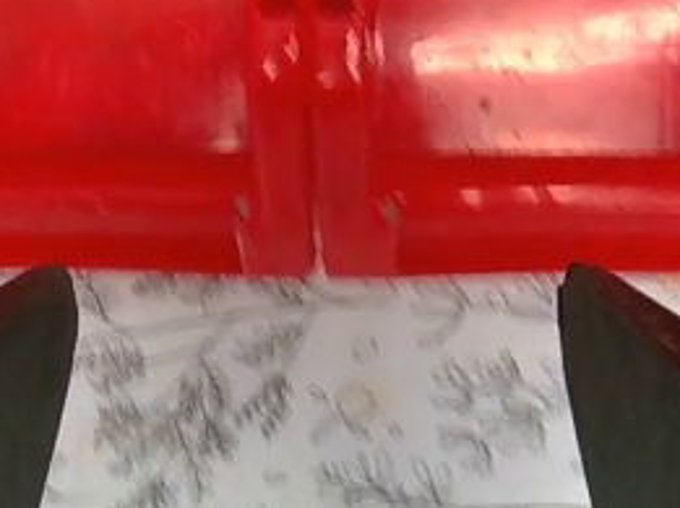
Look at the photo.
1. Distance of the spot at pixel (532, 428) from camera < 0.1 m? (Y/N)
N
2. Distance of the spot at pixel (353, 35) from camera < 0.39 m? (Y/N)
Y
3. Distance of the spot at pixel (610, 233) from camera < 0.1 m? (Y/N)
N
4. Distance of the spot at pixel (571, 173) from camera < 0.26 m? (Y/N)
Y
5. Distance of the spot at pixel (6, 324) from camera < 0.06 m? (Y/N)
N
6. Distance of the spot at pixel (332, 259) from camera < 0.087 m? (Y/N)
N
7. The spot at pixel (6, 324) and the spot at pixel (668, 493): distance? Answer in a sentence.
A straight line from the spot at pixel (6, 324) to the spot at pixel (668, 493) would be 0.074 m long.
